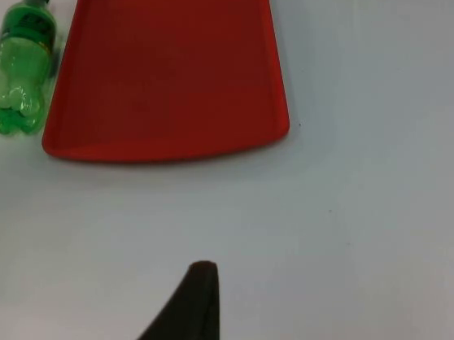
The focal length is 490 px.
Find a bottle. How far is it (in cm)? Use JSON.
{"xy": [11, 96], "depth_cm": 50.7}
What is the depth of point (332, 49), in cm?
60.9
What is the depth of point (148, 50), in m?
0.62
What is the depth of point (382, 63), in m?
0.59
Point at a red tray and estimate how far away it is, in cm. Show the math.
Pixel: (169, 76)
Edges: (61, 69), (275, 42)
Span in the image = sqrt((275 - 61)**2 + (69 - 42)**2) = 216 px
Actual span ~ 25.5 cm
Distance = focal length * actual span / span in the image = 490 * 25.5 / 216 = 57.8 cm
